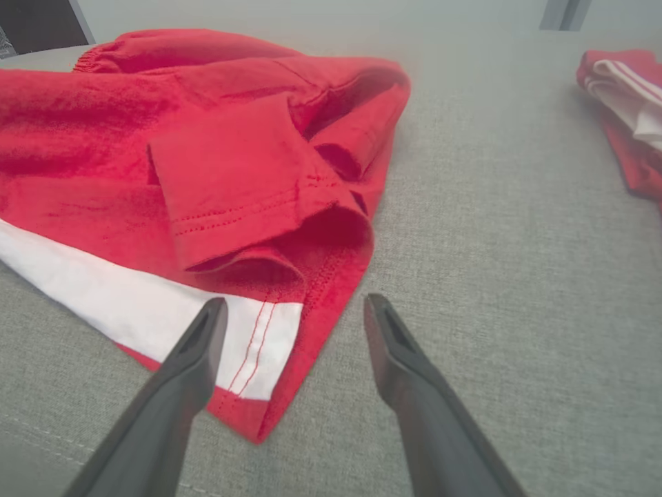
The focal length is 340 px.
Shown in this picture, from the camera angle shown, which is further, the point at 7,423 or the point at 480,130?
the point at 480,130

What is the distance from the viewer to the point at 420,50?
0.313 metres

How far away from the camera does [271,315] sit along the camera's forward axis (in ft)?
0.430

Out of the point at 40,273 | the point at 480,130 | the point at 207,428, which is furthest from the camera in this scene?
the point at 480,130

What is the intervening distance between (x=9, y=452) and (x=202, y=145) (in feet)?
0.521

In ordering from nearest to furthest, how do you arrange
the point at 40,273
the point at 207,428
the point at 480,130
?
1. the point at 207,428
2. the point at 40,273
3. the point at 480,130

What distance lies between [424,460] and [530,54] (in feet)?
1.075

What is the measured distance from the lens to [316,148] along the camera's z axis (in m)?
0.153

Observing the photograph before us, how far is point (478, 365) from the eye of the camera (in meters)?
0.126

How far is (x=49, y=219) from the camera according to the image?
0.161 m

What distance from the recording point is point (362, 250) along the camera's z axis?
149mm

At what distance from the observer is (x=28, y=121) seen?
0.566 feet

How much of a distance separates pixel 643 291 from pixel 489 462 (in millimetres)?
121

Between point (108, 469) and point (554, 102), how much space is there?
280 millimetres

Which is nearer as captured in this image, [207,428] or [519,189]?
[207,428]

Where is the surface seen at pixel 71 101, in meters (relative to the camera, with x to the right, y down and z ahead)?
(-0.147, -0.084, 0.179)

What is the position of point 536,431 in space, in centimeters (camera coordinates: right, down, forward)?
(6.6, 5.9, 11.1)

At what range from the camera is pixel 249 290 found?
13.6 centimetres

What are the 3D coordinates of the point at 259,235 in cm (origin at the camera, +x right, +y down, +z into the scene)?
(-2.6, -0.5, 12.1)

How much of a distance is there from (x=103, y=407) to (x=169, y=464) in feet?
0.313

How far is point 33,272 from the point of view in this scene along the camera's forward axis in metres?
0.148

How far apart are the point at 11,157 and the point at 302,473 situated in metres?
0.218

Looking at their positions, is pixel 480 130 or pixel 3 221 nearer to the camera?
pixel 3 221
